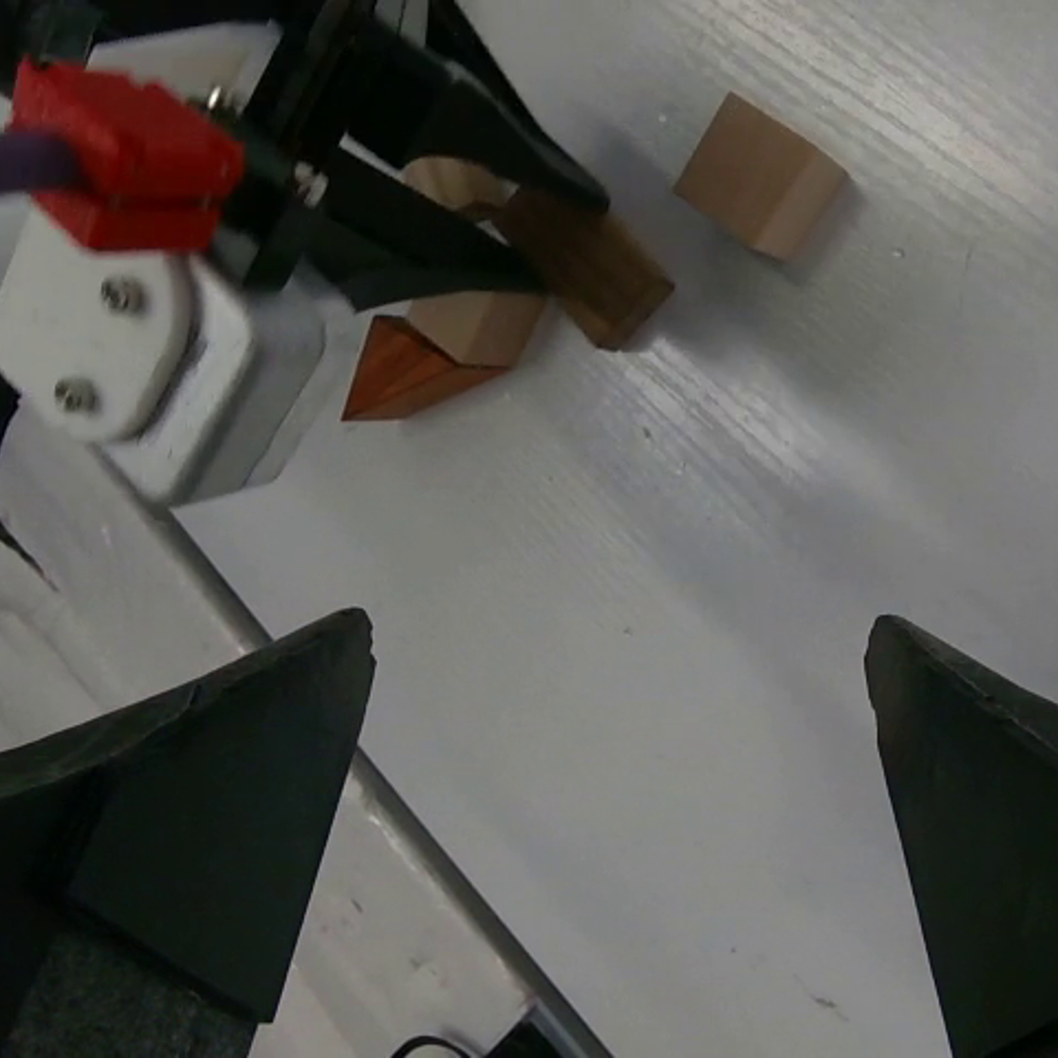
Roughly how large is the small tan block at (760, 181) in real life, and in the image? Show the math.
Actual span ≈ 3.8 cm
Opposite edges: (702, 144), (819, 219)
Span in the image = √((819 − 702)² + (219 − 144)²) = 139 px
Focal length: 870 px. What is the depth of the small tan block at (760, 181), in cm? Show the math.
Distance = focal length × actual span ÷ span in the image = 870 × 3.8 ÷ 139 = 23.8 cm
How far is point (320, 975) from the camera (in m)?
0.40
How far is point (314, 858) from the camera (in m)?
0.12
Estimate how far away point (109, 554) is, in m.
0.44
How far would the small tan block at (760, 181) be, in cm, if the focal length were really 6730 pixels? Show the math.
Distance = focal length × actual span ÷ span in the image = 6730 × 3.8 ÷ 139 = 184.0 cm
